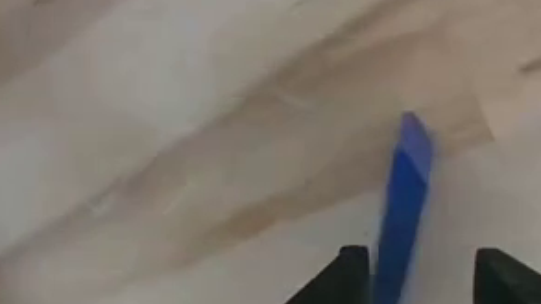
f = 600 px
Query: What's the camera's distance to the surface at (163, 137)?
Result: About 137 mm from the camera.
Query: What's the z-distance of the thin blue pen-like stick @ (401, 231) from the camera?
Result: Looks like 110 mm.
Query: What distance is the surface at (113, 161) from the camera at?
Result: I'd say 143 mm.
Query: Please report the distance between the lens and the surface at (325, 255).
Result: I'd say 137 mm.
